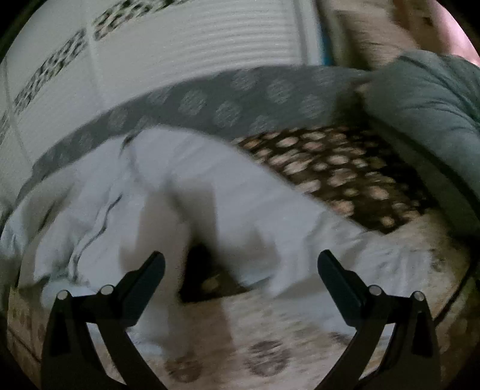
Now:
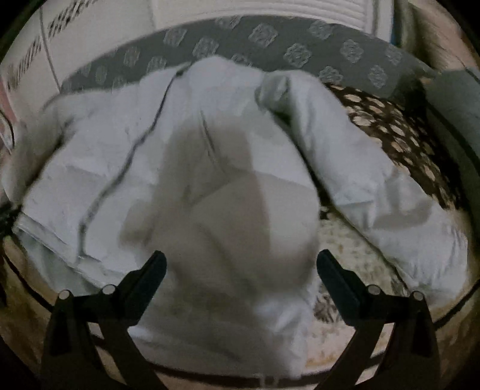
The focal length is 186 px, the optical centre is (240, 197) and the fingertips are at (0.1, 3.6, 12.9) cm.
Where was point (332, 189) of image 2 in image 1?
[238, 269]
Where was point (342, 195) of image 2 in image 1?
[251, 273]
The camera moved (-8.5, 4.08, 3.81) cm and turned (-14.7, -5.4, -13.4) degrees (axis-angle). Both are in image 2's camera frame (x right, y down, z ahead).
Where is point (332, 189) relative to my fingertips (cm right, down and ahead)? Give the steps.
In image 1: (238, 269)
Lens distortion: too large to triangulate
Depth by eye ≈ 18.0 cm
Right of the camera ≈ 9.9 cm
Down from the camera ≈ -0.9 cm
From the fingertips = (right, down, depth) − fingertips = (9.9, -0.9, 18.0) − (0.1, 3.6, 12.9) = (9.8, -4.5, 5.1) cm
Between the fingers? no
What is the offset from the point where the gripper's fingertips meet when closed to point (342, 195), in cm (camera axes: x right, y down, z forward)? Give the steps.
In image 1: (251, 273)
Lens distortion: too large to triangulate
Depth by eye ≈ 17.3 cm
Right of the camera ≈ 10.7 cm
Down from the camera ≈ -0.2 cm
From the fingertips = (right, down, depth) − fingertips = (10.7, -0.2, 17.3) − (0.1, 3.6, 12.9) = (10.6, -3.8, 4.4) cm
Between the fingers? no
